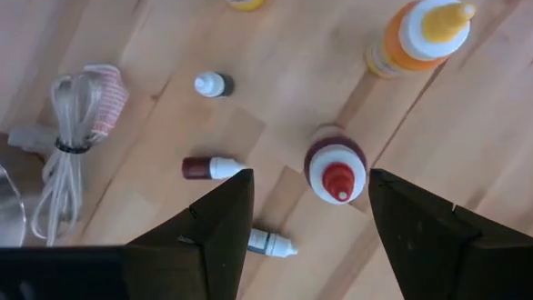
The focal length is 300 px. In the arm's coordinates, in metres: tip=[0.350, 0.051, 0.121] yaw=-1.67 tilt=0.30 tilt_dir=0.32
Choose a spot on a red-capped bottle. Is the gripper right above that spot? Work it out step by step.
Red-capped bottle: pixel (336, 169)
Where the gripper would land: (319, 167)
Error right in the image ≈ 0.007 m
Error up in the image ≈ 0.000 m
Image right, in the arm's axes = (cos(yaw), sin(yaw)) = (cos(-1.67), sin(-1.67)) = (-0.099, -0.995)
Image up, in the arm's axes = (-sin(yaw), cos(yaw)) = (0.995, -0.099)
Move = error right × image right + error up × image up = 0.007 × (-0.099, -0.995) + 0.000 × (0.995, -0.099) = (-0.001, -0.007) m
Target = tip + move = (0.350, 0.051) + (-0.001, -0.007) = (0.349, 0.044) m
Distance to move = √((-0.001)² + (-0.007)²) = 0.007 m
Lined up (within 0.02 m)? 0.007 < 0.02, so yes
